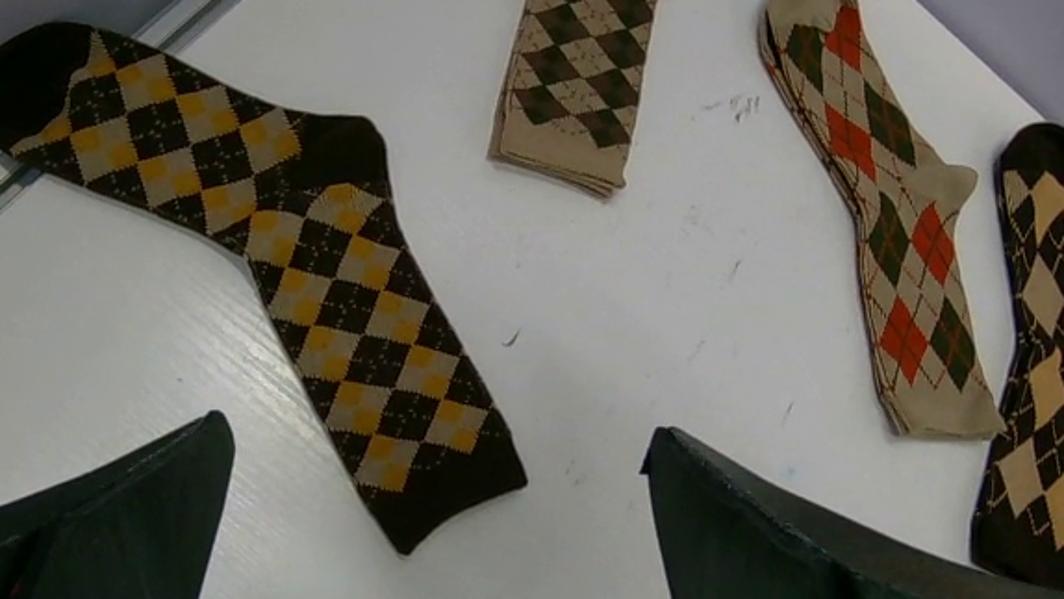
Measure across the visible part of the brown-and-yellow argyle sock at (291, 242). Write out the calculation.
Actual size ≈ 30.9 cm
Edges: (73, 24), (525, 477)
Size in the image = √((525 - 73)² + (477 - 24)²) = 640 px
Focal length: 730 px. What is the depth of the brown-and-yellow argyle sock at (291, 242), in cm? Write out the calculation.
Distance from the camera = focal length · actual size / size in the image = 730 · 30.9 / 640 = 35.2 cm
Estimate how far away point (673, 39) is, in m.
0.439
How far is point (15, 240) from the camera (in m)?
0.326
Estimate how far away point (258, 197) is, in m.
0.345
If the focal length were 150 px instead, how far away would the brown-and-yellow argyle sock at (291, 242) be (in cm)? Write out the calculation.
Distance from the camera = focal length · actual size / size in the image = 150 · 30.9 / 640 = 7.2 cm
